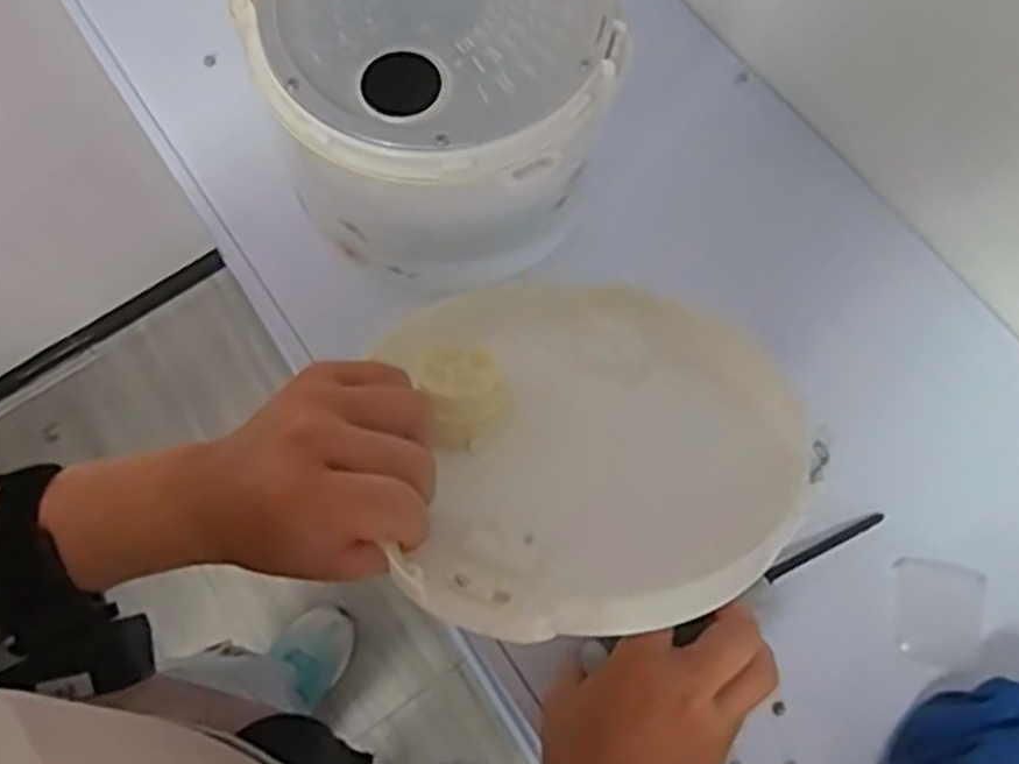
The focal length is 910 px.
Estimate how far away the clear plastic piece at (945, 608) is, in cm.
53.8
